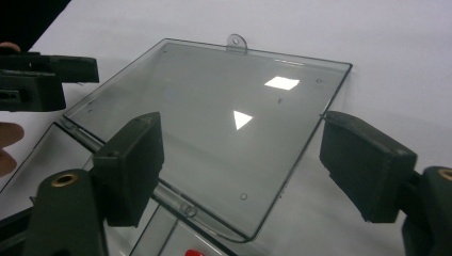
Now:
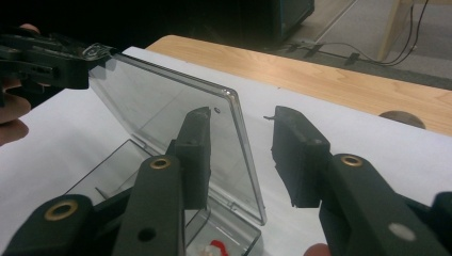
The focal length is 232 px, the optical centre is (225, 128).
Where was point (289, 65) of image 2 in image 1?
out of view
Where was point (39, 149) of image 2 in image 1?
out of view
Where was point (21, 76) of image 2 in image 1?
moved
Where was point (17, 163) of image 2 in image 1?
out of view
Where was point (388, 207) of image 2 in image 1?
on the gripper
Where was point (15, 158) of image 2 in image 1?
out of view
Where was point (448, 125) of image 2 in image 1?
out of view
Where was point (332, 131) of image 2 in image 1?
[355, 38]
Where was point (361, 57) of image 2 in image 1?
out of view
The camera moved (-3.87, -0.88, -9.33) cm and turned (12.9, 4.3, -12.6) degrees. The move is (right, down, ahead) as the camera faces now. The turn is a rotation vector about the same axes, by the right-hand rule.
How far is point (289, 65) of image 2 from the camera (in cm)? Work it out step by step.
Match in image 1: out of view, so can't triangulate
Depth by eye ≈ 40.1 cm
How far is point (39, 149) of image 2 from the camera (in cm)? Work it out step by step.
Match in image 1: out of view, so can't triangulate
Depth by eye ≈ 36.0 cm
